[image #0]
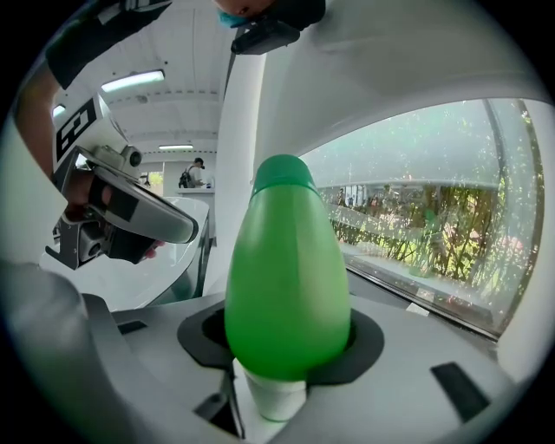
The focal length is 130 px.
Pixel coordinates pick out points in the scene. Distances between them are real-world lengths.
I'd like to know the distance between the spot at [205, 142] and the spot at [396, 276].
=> 4552 mm
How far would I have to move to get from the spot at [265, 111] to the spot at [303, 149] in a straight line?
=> 366 mm
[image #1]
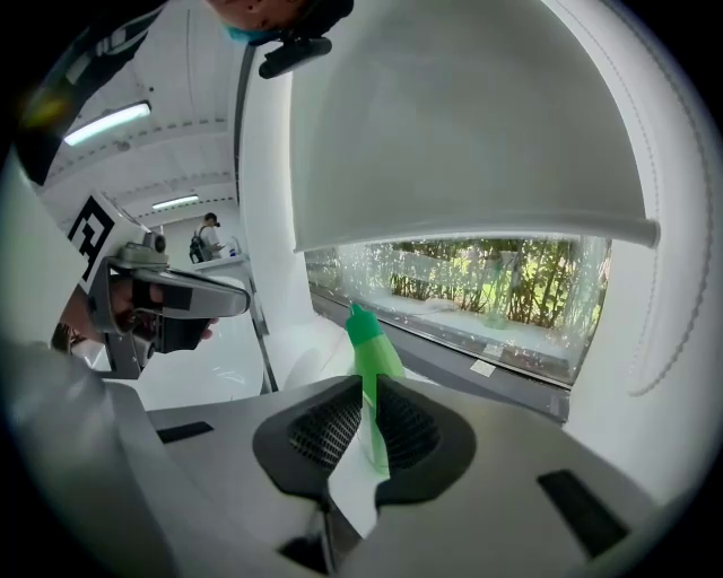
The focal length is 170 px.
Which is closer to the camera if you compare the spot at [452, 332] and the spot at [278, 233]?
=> the spot at [452, 332]
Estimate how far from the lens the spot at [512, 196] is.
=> 112 mm
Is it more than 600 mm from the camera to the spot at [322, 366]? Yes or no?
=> no
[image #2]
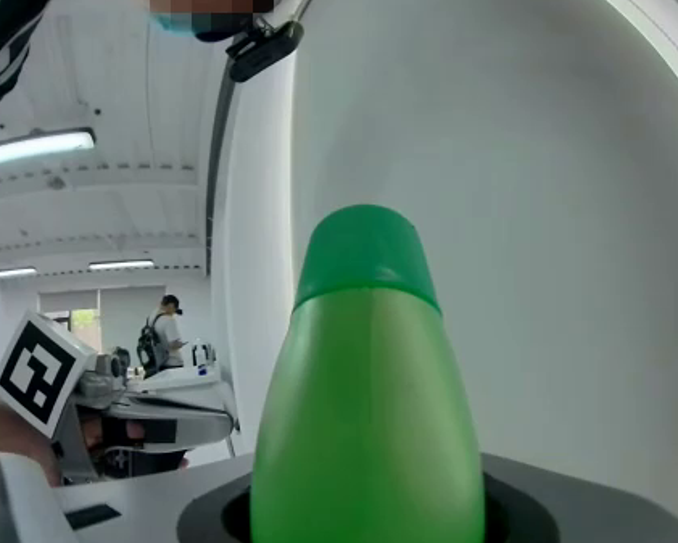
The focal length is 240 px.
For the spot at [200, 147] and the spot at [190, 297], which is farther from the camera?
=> the spot at [190, 297]
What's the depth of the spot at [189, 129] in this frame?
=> 2235 mm
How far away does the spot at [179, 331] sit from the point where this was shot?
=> 2465 mm
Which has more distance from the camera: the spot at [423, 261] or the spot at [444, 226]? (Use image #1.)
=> the spot at [423, 261]
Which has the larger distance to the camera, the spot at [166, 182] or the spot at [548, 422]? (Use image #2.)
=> the spot at [166, 182]
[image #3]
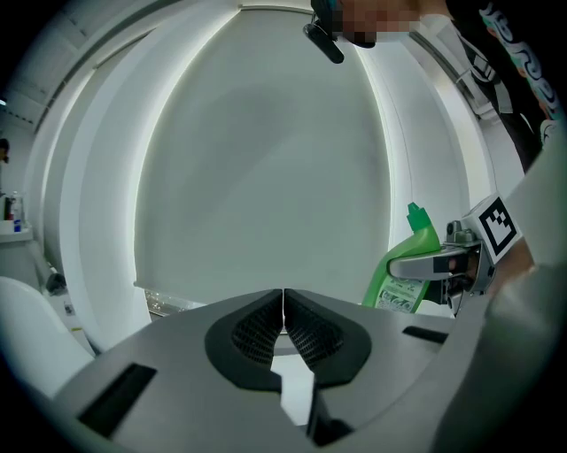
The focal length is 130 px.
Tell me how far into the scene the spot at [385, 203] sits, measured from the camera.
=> 360 mm
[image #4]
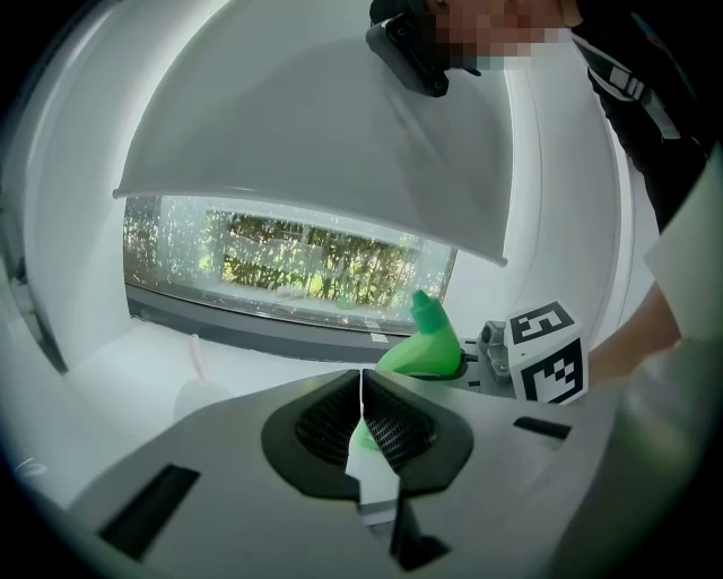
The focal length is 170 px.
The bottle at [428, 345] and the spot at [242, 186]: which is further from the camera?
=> the spot at [242, 186]
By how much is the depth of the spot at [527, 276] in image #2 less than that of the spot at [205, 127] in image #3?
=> 113 mm
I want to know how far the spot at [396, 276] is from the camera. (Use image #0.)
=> 254 mm
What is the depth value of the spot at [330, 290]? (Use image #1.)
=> 1080 mm
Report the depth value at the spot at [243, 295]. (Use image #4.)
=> 497 mm
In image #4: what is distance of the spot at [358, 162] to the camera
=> 212 mm
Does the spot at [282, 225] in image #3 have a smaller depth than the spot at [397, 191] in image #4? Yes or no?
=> no
